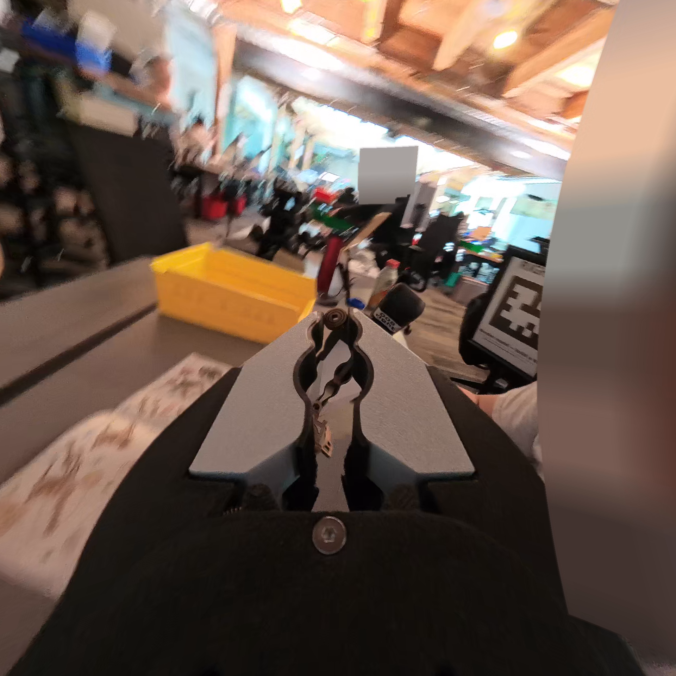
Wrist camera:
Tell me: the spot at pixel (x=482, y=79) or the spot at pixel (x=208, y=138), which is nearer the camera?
The spot at pixel (x=208, y=138) is closer.
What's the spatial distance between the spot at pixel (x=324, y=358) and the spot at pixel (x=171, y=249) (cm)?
Close to 106.1cm.
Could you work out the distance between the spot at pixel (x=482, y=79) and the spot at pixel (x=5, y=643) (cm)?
They're about 677.2cm apart.
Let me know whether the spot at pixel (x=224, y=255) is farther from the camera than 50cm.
Yes.
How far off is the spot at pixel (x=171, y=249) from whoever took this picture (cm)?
That's 110.5cm.
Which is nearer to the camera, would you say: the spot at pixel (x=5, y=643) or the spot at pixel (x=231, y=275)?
The spot at pixel (x=5, y=643) is closer to the camera.
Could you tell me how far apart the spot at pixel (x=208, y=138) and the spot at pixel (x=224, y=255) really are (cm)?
About 450.5cm apart.
